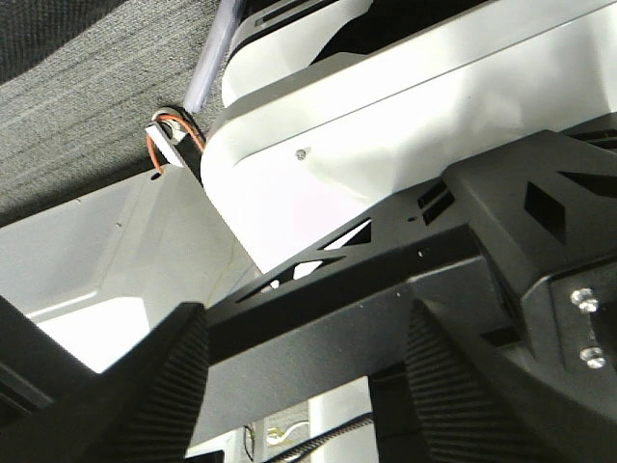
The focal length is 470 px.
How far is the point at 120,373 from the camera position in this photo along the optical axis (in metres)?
0.083

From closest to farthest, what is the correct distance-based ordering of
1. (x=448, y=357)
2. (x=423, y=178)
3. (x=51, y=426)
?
(x=51, y=426)
(x=448, y=357)
(x=423, y=178)

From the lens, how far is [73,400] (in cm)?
7.5

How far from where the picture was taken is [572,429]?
6.6 cm

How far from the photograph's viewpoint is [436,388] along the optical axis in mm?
102

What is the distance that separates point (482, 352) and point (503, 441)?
22 mm

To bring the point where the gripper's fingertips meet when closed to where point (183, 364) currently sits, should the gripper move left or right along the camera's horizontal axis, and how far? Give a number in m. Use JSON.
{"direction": "left", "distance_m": 0.025}

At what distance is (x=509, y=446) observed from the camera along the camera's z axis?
6.9cm

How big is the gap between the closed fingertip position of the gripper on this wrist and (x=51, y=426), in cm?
6.4

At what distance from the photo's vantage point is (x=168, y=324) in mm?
102

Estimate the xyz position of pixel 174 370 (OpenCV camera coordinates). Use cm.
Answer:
(-2.6, 3.1, 9.3)

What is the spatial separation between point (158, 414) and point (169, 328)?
0.060 feet

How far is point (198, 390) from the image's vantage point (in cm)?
11.1

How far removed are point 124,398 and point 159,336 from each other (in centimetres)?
2.2

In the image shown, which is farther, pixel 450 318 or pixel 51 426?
pixel 450 318

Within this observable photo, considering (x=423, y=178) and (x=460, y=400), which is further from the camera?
(x=423, y=178)

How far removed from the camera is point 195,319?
0.349 feet

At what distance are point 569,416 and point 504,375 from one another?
1.4cm

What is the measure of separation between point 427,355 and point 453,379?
0.014 m

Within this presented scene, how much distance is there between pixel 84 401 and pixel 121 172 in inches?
35.86

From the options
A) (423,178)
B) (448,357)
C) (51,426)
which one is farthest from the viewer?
(423,178)

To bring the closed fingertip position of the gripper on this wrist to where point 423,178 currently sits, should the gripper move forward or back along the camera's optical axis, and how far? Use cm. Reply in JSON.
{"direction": "forward", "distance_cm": 7.1}

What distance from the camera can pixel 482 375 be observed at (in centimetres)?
8.3

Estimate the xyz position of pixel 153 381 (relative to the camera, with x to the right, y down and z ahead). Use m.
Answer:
(-0.026, 0.030, 0.083)

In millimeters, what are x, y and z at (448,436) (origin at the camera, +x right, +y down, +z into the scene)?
(28, 45, 96)

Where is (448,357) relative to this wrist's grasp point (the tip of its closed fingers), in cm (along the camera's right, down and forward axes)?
(2.8, -0.3, -2.6)
